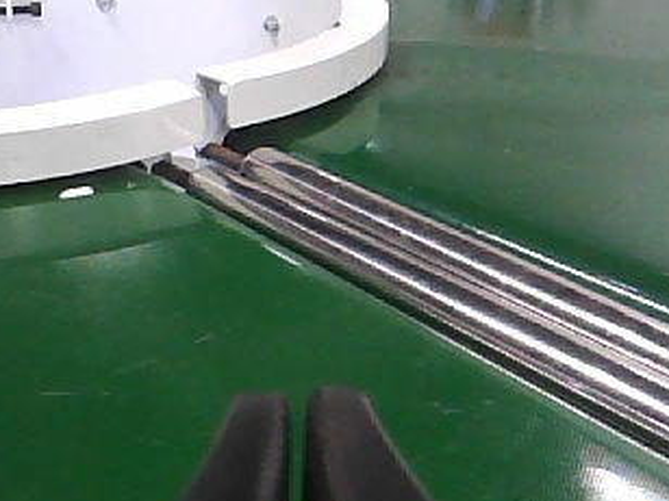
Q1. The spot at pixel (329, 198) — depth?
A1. 61.7 centimetres.

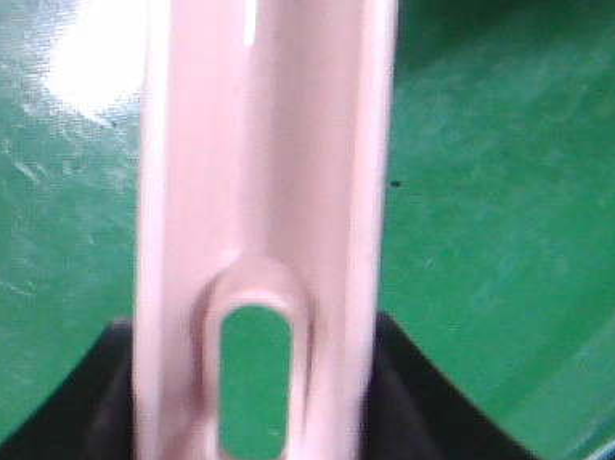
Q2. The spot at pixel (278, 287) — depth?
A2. 11.6 centimetres.

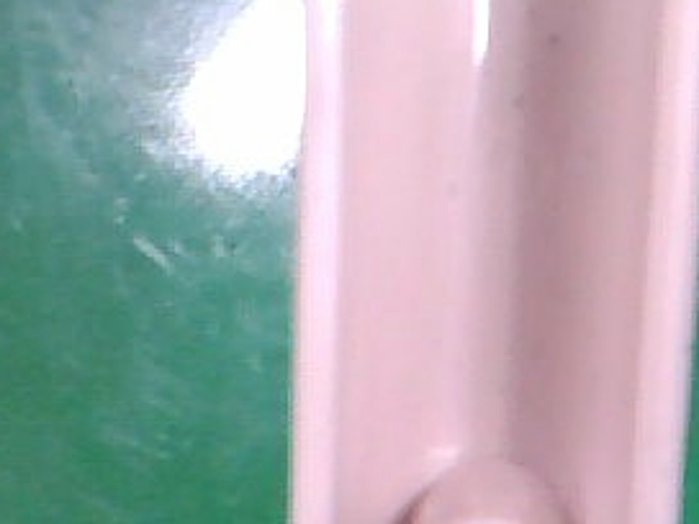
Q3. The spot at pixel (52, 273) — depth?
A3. 22.5 centimetres.

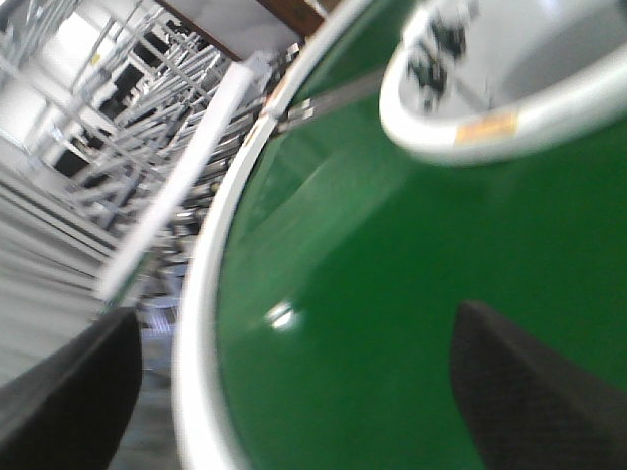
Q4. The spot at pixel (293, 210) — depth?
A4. 95.2 centimetres.

